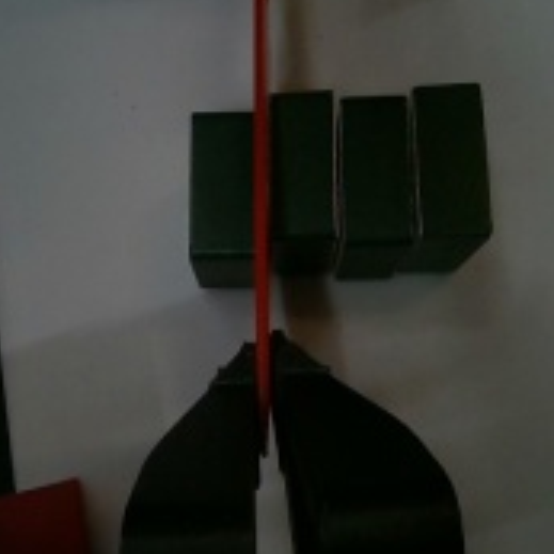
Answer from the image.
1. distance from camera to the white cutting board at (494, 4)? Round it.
18 centimetres
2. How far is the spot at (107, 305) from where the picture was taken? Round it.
17 centimetres
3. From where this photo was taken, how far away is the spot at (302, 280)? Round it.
17 centimetres
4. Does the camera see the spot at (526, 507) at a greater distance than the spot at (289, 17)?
No
